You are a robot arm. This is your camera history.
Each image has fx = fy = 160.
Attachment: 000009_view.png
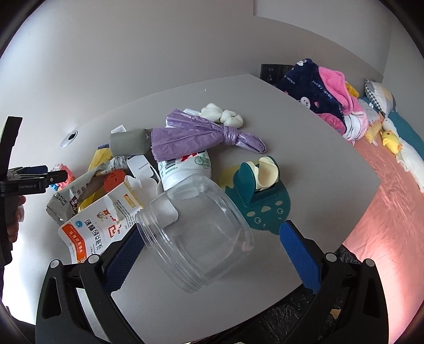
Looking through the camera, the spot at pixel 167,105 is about 0.337m away.
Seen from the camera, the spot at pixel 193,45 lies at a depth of 0.320m.
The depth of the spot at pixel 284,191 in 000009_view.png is 0.197m.
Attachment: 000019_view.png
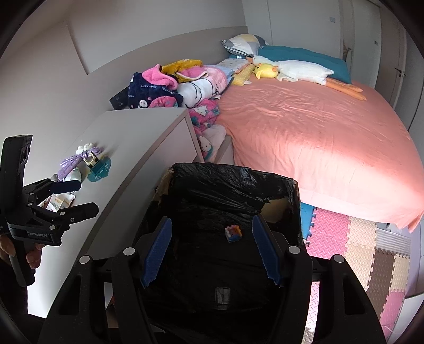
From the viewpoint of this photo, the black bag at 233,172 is 0.385m away.
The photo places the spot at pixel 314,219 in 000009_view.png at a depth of 0.171m.
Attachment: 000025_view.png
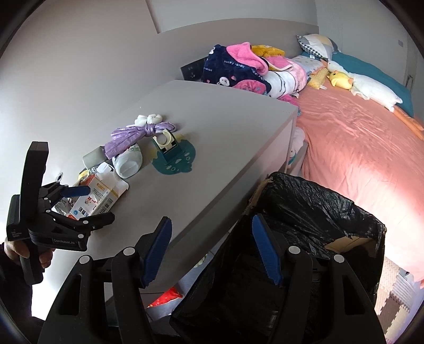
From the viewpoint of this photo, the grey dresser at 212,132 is 0.307m away.
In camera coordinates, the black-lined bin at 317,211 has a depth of 0.296m.
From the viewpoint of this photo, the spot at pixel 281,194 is 0.339m away.
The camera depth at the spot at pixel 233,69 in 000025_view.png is 0.500m.
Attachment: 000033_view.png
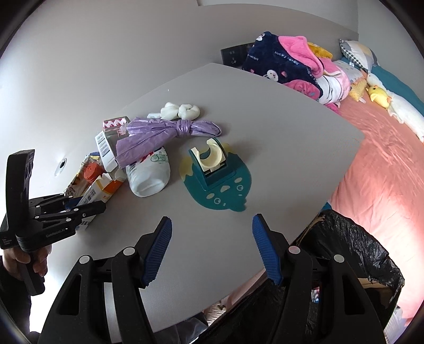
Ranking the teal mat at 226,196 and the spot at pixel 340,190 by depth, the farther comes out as the spot at pixel 340,190.
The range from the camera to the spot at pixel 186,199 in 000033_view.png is 0.199m.
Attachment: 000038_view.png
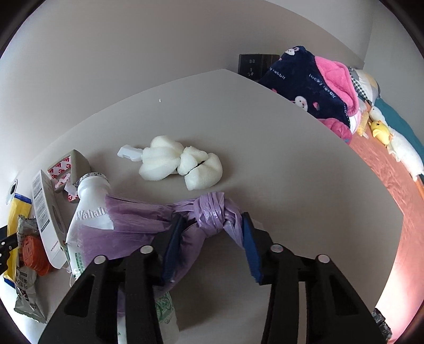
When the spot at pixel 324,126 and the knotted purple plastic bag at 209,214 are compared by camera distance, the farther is the spot at pixel 324,126.
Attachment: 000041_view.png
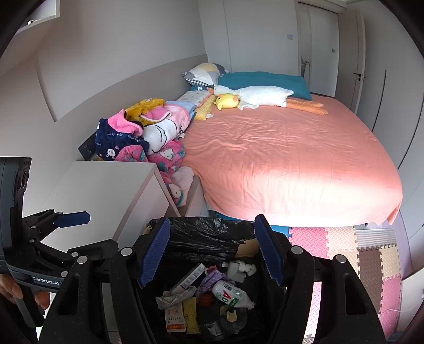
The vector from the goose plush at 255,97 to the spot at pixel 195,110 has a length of 0.552m.
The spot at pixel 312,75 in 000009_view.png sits 0.379m from the camera.
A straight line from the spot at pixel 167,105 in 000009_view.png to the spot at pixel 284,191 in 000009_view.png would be 0.304m long.
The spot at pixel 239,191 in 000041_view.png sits 0.853m from the camera.
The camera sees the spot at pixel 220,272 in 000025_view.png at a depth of 0.286m.
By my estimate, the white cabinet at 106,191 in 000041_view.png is 0.395m from the camera.
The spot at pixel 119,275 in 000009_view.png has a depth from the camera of 0.065m.
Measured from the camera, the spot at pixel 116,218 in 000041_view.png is 0.326m away.
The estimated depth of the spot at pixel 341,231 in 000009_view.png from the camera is 0.157m.
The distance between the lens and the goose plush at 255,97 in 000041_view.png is 1.301m.
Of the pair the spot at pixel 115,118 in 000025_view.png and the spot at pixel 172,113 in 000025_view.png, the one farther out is the spot at pixel 115,118 in 000025_view.png.
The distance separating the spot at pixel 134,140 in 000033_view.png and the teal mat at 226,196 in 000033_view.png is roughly 0.155m.
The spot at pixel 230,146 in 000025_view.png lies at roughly 0.275m from the camera.
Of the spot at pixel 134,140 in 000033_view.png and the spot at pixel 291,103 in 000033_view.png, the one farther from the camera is the spot at pixel 291,103 in 000033_view.png.
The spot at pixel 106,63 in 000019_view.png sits 0.507m from the camera.
